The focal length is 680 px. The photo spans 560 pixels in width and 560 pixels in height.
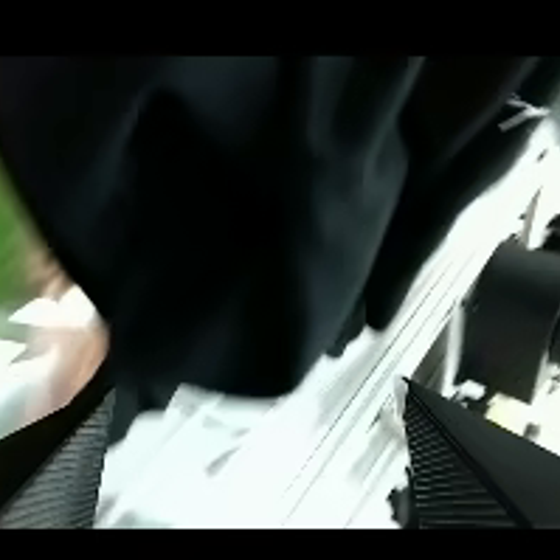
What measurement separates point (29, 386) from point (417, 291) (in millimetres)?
341

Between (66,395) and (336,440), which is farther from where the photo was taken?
(336,440)

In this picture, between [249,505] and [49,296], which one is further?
[249,505]

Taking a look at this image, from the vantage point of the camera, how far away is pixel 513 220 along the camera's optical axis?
64.6 cm

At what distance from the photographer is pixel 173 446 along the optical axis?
32.5cm

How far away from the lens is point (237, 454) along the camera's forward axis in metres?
0.369

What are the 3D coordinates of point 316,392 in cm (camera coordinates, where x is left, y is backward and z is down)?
(-2.3, -42.5, 7.1)

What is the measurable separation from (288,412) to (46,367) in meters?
0.183

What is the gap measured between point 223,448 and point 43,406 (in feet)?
0.415

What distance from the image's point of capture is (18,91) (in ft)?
0.595

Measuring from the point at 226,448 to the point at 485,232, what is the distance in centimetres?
35.7

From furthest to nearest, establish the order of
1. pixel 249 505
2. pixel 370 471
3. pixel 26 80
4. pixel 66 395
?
pixel 370 471 > pixel 249 505 > pixel 66 395 > pixel 26 80

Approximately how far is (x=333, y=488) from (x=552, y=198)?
47.3 cm

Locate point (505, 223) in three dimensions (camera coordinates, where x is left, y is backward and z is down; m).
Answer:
(-0.207, -0.635, -0.052)

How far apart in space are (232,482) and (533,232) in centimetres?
50.5

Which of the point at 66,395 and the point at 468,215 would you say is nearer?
the point at 66,395

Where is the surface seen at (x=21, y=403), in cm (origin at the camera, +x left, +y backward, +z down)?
(9.6, -24.5, 4.6)

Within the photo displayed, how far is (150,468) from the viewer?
317 millimetres

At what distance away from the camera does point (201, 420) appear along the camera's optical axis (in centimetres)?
33.7

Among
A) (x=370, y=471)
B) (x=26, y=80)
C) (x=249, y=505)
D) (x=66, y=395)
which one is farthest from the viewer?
(x=370, y=471)

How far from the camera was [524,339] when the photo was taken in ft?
1.905

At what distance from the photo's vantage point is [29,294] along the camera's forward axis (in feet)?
0.760

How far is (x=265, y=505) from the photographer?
414 millimetres
